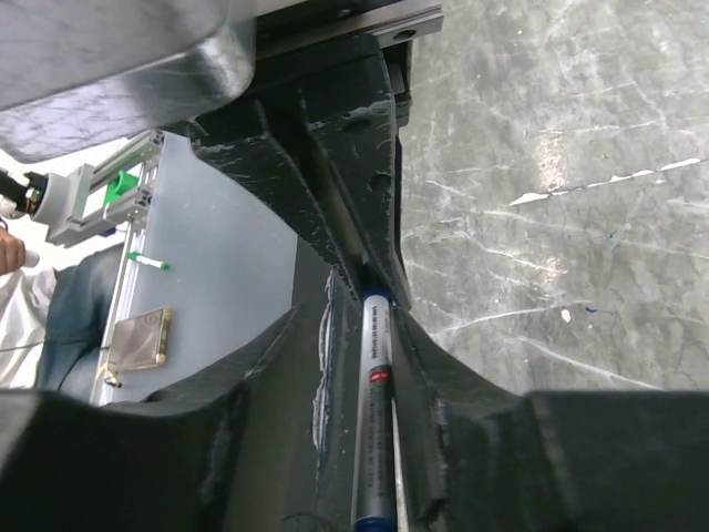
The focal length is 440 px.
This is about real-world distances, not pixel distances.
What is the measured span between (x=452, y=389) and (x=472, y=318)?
0.784 ft

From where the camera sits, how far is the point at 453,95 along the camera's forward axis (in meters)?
0.38

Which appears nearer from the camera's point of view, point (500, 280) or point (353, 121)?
point (353, 121)

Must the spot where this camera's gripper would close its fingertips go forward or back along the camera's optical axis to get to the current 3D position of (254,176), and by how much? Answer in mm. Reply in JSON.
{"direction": "back", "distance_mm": 23}

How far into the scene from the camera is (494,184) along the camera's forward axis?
329 millimetres

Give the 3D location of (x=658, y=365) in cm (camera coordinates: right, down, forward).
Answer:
(16.1, 5.5, 23.5)

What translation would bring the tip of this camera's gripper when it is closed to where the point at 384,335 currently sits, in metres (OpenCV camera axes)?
(0.013, 0.007, 0.005)

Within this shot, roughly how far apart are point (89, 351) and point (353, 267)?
820mm

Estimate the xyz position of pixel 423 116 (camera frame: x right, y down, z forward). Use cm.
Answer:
(5.5, -13.3, 39.4)

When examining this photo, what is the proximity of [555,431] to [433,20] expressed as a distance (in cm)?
10.4

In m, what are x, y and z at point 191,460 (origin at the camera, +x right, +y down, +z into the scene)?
(-0.021, 0.024, 0.052)

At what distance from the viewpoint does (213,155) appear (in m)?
0.11

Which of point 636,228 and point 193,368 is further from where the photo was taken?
point 193,368

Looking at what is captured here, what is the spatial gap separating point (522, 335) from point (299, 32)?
9.45 inches

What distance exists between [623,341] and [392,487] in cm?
20.2

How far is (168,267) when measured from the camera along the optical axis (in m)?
0.62

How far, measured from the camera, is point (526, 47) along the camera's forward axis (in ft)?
1.12

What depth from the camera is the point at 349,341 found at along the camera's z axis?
14.74 inches

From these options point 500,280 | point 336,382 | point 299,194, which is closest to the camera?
point 299,194

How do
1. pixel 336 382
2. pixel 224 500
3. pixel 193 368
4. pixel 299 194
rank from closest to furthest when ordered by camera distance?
pixel 224 500
pixel 299 194
pixel 336 382
pixel 193 368

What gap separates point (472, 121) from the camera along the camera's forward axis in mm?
358

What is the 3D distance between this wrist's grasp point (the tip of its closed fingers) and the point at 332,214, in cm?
3.6

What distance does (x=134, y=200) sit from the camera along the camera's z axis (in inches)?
29.06

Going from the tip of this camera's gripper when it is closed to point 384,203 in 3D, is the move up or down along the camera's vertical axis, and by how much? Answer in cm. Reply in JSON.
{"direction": "up", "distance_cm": 3.9}

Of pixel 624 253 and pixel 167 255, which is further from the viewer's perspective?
pixel 167 255

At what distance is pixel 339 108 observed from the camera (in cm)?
10.4

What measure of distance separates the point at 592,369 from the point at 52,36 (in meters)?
0.28
